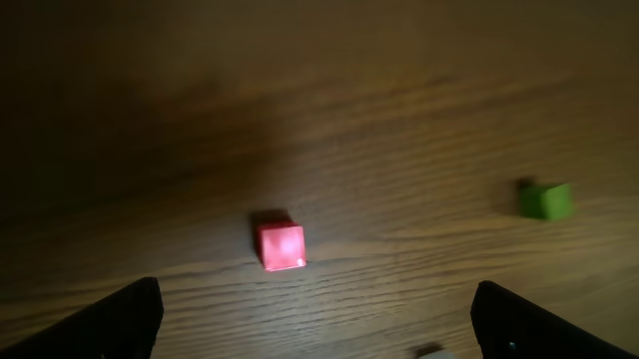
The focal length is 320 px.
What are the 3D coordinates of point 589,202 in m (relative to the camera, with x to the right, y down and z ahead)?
(0.270, 0.022, 0.313)

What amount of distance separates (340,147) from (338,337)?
14.1 cm

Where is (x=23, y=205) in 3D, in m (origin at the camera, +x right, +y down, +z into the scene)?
(-0.169, 0.015, 0.187)

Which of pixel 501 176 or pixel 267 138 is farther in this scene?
pixel 501 176

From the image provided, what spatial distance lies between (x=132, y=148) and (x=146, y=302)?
0.142m

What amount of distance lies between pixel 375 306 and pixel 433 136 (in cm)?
14.4

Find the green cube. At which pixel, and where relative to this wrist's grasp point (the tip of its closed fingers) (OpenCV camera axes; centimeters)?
(544, 199), offset (19.1, -2.0, 16.8)

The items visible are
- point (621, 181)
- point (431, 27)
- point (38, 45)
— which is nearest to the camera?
point (38, 45)

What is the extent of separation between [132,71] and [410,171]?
0.691ft

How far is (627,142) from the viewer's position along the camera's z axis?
33.2 cm

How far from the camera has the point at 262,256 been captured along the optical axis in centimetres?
20.6

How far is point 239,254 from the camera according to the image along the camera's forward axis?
0.219m

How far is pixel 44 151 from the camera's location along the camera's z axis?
191mm

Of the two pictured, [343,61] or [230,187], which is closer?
[230,187]

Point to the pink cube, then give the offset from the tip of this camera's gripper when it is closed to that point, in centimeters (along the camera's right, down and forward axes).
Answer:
(280, 245), offset (-2.1, 0.5, 10.3)

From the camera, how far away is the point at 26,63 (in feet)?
0.624

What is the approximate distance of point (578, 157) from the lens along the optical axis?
312mm

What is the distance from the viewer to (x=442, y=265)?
263 mm

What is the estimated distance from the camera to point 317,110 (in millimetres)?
239

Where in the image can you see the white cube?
(434,357)
